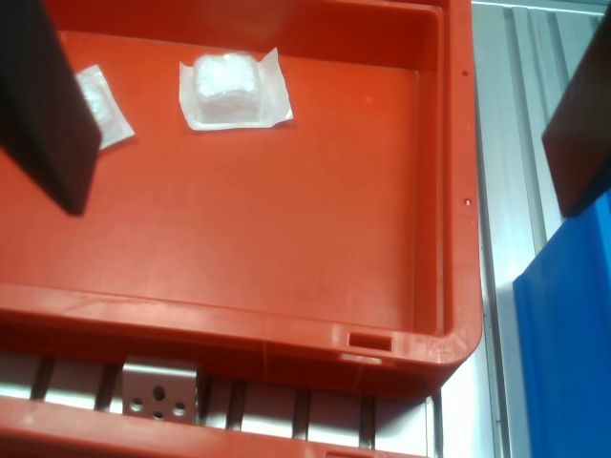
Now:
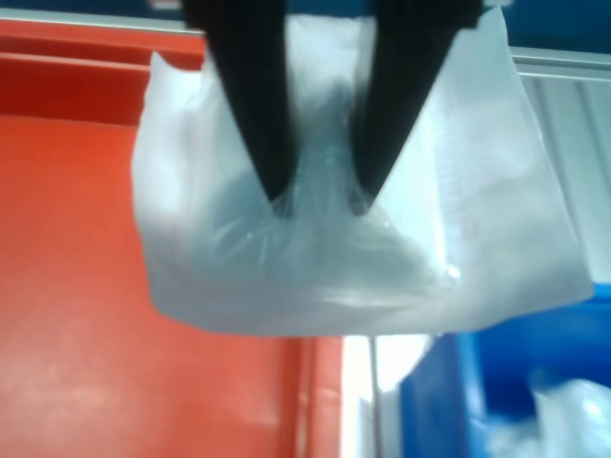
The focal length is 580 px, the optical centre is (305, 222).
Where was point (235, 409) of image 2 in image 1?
[366, 298]
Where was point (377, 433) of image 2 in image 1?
[498, 328]
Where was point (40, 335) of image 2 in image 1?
[195, 224]
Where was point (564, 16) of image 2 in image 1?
out of view
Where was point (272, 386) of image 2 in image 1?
[399, 281]
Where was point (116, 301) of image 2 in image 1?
[259, 201]
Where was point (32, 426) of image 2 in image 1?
[192, 297]
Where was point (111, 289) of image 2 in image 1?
[253, 191]
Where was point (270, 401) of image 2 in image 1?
[398, 293]
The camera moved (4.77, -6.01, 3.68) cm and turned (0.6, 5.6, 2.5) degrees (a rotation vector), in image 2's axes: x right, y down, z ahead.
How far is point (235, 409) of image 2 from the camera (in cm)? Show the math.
Match in image 1: (366, 298)
Lens distortion: small
Without the rotation = (366, 298) rotated by (-0.6, -5.6, -2.5) degrees = (313, 302)
Disparity in y = 302 - 409 = -107 px
Pixels from centre = 302 - 222 = 80 px
Depth = (focal length × move down - pixels from centre × move ahead) / disparity = (580 × (-6.01) - 80 × 3.68) / (-107) = (-3485.8 - 294.4) / (-107) = -3780.2 / (-107) = 35.3 cm
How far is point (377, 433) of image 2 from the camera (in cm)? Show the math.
Match in image 1: (498, 328)
Lens distortion: small
Without the rotation = (498, 328) rotated by (-0.6, -5.6, -2.5) degrees = (442, 324)
Disparity in y = 324 - 433 = -109 px
Pixels from centre = 324 - 222 = 102 px
Depth = (focal length × move down - pixels from centre × move ahead) / disparity = (580 × (-6.01) - 102 × 3.68) / (-109) = (-3485.8 - 375.36) / (-109) = -3861.16 / (-109) = 35.4 cm
